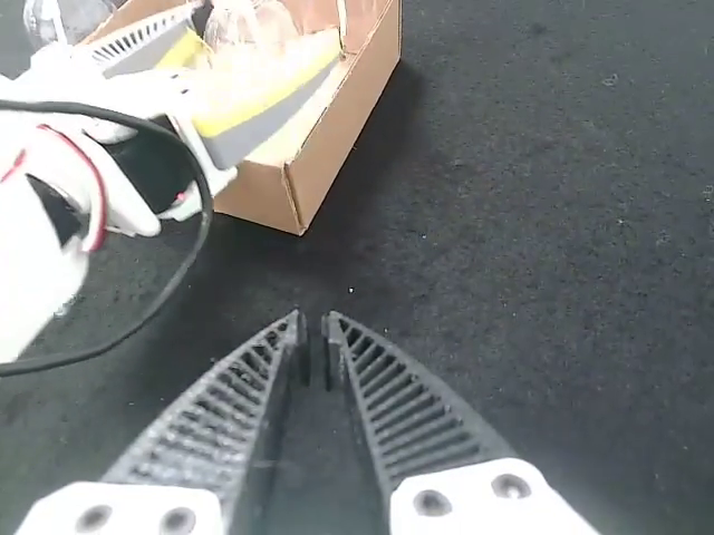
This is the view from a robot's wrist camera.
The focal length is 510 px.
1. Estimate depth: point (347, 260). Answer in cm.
24.9 cm from the camera.
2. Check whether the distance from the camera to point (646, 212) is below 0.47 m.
yes
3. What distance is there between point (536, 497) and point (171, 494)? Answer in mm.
55 mm or so.
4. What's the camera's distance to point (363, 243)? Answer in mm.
254 mm or so.
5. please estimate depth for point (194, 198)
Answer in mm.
196 mm from the camera.
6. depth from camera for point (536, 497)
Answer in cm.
I'd say 7.7 cm.
